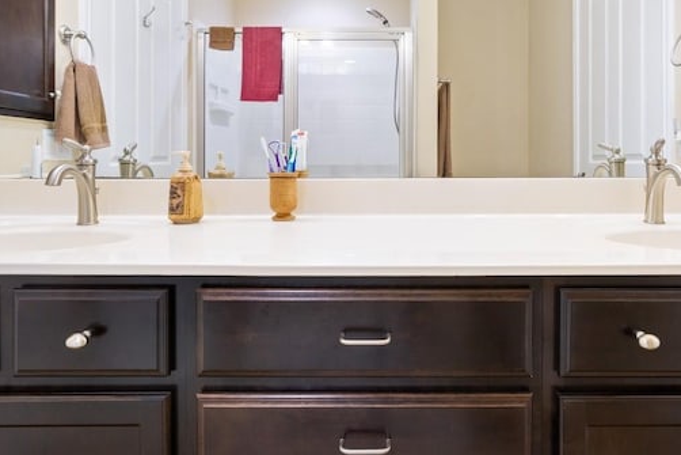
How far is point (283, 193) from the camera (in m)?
1.18
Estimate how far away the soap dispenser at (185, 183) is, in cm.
112.5
